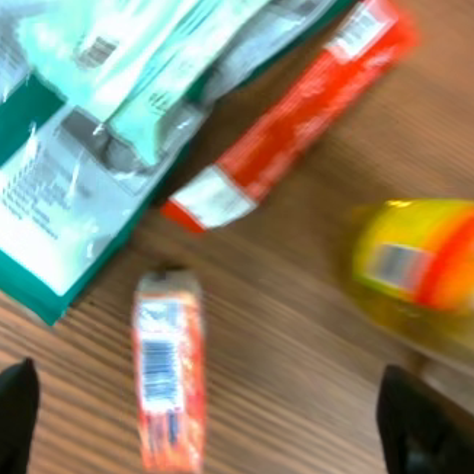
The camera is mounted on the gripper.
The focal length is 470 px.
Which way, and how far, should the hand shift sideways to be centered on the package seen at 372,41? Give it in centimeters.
right 8.1 centimeters
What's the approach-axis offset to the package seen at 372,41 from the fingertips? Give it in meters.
about 0.175 meters
